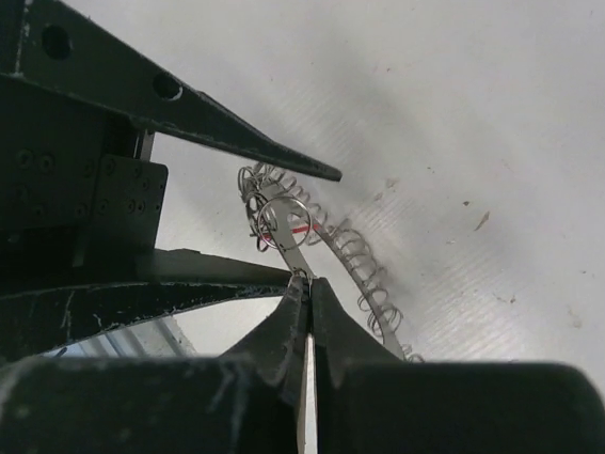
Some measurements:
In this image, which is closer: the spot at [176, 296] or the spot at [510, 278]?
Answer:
the spot at [176, 296]
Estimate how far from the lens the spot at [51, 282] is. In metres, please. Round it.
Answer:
about 0.12 m
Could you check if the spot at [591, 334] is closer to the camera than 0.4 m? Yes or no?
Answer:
yes
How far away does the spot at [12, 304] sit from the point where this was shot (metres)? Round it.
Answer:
about 0.11 m
